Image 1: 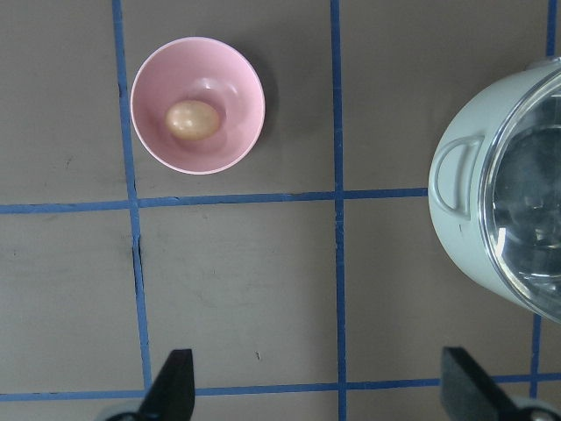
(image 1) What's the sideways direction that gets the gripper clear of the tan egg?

right

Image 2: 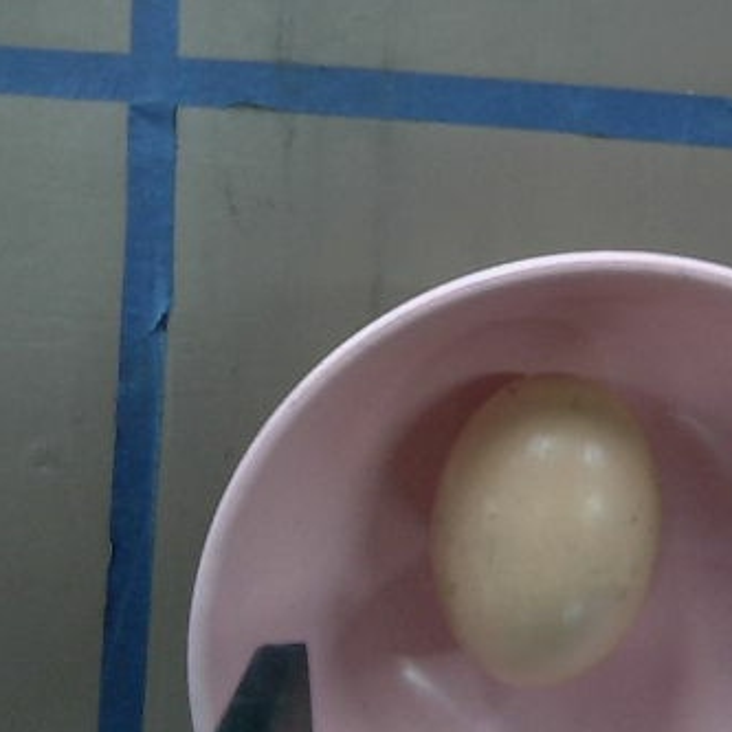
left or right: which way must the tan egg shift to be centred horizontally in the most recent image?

left

